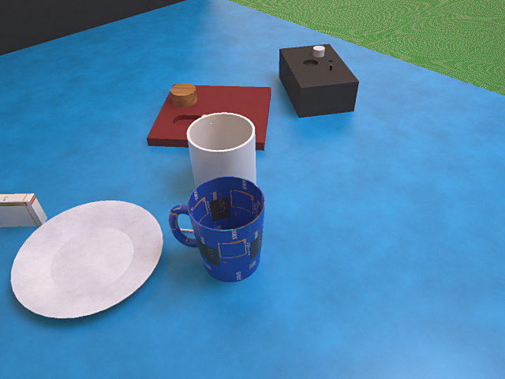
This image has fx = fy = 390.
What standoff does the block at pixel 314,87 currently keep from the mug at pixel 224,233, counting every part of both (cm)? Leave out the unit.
27.7
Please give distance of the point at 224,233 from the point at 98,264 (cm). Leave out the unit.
17.9
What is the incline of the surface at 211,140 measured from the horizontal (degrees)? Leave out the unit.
90
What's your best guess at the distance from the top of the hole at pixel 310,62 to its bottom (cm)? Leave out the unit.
0.8
